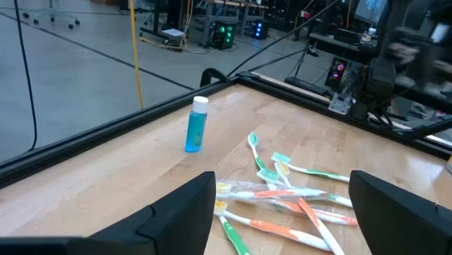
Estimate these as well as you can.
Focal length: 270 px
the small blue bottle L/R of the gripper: Left
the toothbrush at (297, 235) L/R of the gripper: Right
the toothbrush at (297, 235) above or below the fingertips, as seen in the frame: Below
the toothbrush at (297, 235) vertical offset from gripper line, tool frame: 17.4 cm down
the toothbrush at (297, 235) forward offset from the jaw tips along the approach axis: 17.0 cm
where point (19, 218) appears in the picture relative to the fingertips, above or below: Below
